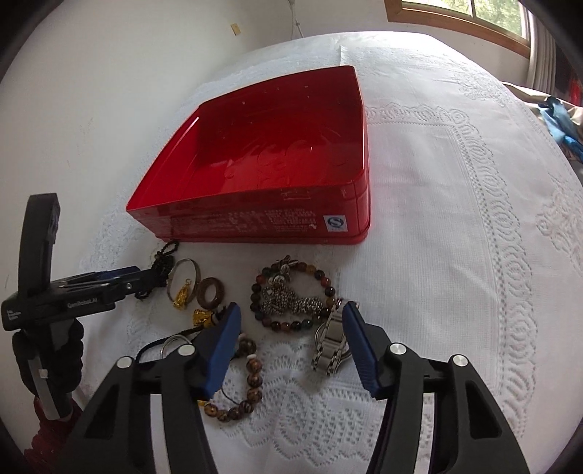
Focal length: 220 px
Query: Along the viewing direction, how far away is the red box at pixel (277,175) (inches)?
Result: Approximately 9.5 in
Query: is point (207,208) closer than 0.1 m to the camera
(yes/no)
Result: No
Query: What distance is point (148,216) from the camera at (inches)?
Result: Approximately 7.7 in
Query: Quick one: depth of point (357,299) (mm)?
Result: Approximately 153 mm
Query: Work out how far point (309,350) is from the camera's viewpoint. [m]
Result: Approximately 0.146 m
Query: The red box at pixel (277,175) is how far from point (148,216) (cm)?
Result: Approximately 14.8 cm
